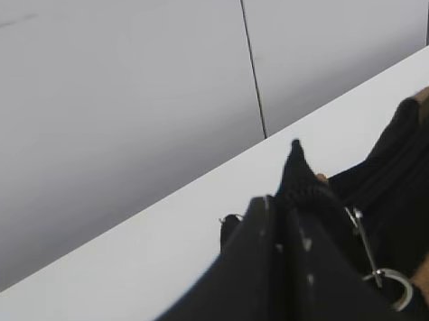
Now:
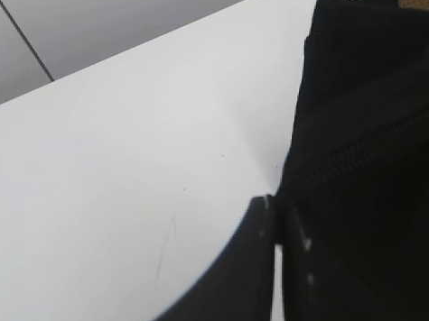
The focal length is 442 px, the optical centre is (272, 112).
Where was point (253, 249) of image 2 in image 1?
on the gripper
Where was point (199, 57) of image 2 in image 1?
[141, 251]
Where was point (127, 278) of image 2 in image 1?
out of view
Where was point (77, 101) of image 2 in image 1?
[17, 316]
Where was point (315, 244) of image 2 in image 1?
on the gripper
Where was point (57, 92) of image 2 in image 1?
out of view
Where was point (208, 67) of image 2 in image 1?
[150, 260]
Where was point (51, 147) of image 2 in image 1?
out of view
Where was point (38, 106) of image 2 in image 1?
out of view
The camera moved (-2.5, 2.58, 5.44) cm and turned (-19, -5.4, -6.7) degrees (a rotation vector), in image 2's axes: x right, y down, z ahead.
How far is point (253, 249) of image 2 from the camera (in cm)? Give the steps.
In image 1: it moves with the camera, so can't triangulate
Depth by eye ≈ 8.9 cm
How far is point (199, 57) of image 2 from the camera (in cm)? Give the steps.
In image 1: (141, 251)
Lens distortion: small
Corrected for the turn = (141, 251) rotated by (19, 5.4, 6.7) degrees = (184, 86)
Disparity in y = 86 − 57 = 29 px
Pixels from centre = 86 − 112 = -26 px
Depth = (focal length × move down − pixels from centre × move ahead) ÷ disparity = (442 × 2.58 − (-26) × 5.44) ÷ 29 = (1140.36 − (-141.44)) ÷ 29 = 1281.8 ÷ 29 = 44.2 cm
